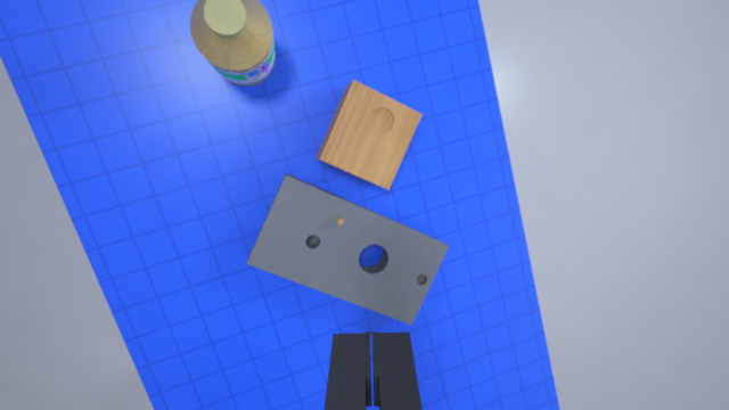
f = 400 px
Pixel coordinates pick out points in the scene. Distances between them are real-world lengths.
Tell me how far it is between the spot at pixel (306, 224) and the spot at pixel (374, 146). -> 0.11 m
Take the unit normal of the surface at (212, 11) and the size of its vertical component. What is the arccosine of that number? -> 0°
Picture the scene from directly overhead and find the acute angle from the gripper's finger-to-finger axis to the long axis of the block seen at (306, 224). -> 26°
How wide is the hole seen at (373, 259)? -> 0.04 m
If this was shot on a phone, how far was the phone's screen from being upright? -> 76°
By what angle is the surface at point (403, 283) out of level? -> 0°
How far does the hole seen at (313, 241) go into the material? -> 0.02 m
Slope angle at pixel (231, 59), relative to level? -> 53°
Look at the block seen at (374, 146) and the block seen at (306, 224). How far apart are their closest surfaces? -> 0.03 m
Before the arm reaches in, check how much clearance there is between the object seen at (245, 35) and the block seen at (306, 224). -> 0.10 m
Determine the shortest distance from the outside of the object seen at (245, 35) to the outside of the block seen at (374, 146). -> 0.08 m
